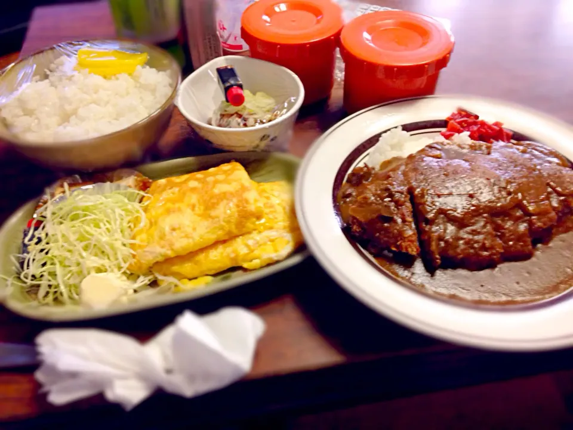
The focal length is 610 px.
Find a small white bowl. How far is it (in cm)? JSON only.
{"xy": [252, 80], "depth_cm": 50.1}
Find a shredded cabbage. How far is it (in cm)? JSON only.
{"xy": [80, 244], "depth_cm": 40.5}
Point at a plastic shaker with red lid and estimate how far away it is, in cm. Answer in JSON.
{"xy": [393, 57], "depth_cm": 46.9}
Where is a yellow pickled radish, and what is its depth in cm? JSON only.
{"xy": [110, 61], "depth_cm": 47.6}
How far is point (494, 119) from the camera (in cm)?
48.8
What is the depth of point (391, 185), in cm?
42.5
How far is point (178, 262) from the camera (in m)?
0.40
